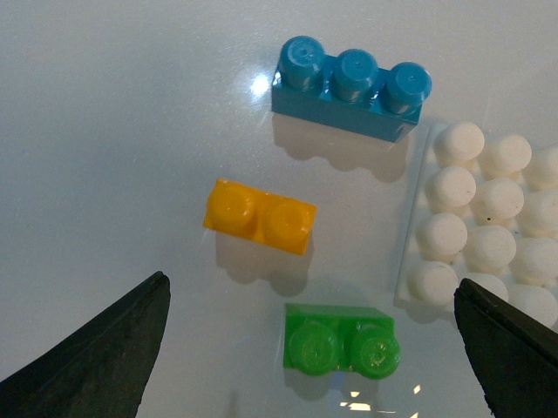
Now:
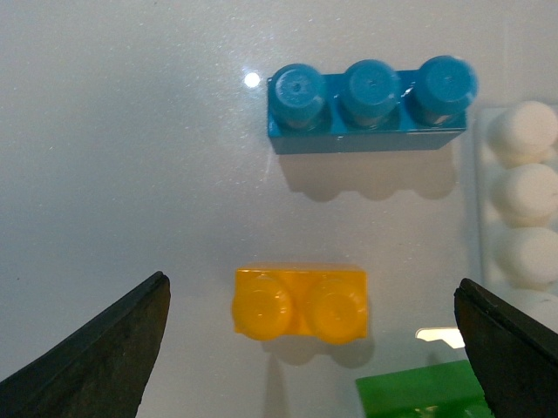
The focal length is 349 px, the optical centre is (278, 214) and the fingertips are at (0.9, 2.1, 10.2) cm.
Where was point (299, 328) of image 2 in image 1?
[254, 234]
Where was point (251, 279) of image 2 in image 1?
[229, 185]
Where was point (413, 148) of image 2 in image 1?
[377, 135]
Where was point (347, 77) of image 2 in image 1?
[341, 58]
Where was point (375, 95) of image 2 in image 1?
[358, 73]
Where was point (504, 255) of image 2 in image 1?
[423, 231]
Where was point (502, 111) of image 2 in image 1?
[450, 126]
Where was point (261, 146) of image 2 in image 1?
[262, 101]
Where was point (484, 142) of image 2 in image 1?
[431, 146]
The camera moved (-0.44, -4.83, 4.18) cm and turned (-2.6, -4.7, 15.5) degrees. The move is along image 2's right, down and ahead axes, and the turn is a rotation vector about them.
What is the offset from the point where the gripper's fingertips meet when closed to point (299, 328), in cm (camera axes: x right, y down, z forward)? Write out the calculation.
In image 1: (254, 234)
Lens distortion: small
Corrected for the turn = (254, 234) rotated by (2.6, 4.7, -15.5) degrees = (286, 220)
Disparity in y = 220 - 328 = -108 px
Pixels from centre = 220 - 214 = 6 px
Depth = (focal length · move down - pixels from centre · move ahead) / disparity = (349 · (-4.83) - 6 · 4.18) / (-108) = (-1685.67 - 25.08) / (-108) = -1710.75 / (-108) = 15.8 cm
Right of the camera = (x - centre x) · depth / focal length = (299 - 278) · 15.8 / 349 = 1.0 cm
Down from the camera = (y - centre y) · depth / focal length = (328 - 214) · 15.8 / 349 = 5.2 cm
From the fingertips = (right, down, depth) - fingertips = (1.0, 5.2, 15.8) - (0.9, 2.1, 10.2) = (0.1, 3.1, 5.6) cm
Would the fingertips close on that exact spot? no
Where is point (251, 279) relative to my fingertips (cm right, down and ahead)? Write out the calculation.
In image 1: (229, 185)
Lens distortion: small
Corrected for the turn = (229, 185) rotated by (2.6, 4.7, -15.5) degrees = (249, 180)
Disparity in y = 180 - 279 = -99 px
Pixels from centre = 180 - 214 = -34 px
Depth = (focal length · move down - pixels from centre · move ahead) / disparity = (349 · (-4.83) - (-34) · 4.18) / (-99) = (-1685.67 - (-142.12)) / (-99) = -1543.55 / (-99) = 15.6 cm
Right of the camera = (x - centre x) · depth / focal length = (251 - 278) · 15.6 / 349 = -1.2 cm
Down from the camera = (y - centre y) · depth / focal length = (279 - 214) · 15.6 / 349 = 2.9 cm
From the fingertips = (right, down, depth) - fingertips = (-1.2, 2.9, 15.6) - (0.9, 2.1, 10.2) = (-2.1, 0.8, 5.4) cm
Would the fingertips close on that exact spot? no
